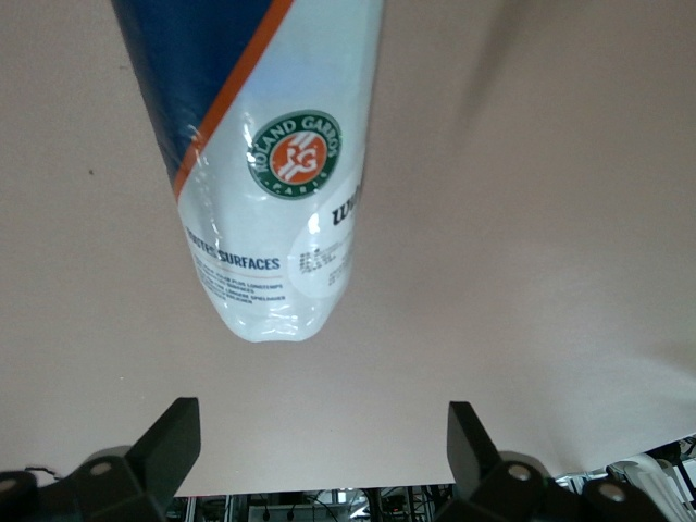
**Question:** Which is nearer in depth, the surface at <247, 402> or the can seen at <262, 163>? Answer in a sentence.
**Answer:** The can seen at <262, 163> is closest.

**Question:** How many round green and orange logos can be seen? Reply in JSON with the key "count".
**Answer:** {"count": 1}

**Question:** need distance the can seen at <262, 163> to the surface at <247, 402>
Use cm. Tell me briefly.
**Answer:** Straight line: 38.1 cm.

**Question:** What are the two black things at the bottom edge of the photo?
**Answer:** They are the fingers of the gripper.

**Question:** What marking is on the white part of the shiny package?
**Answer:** It has a round green and orange Roland Garros Paris logo, with printed text below it.

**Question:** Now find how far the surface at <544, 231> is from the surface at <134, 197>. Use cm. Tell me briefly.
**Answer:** Looks like 23.9 cm.

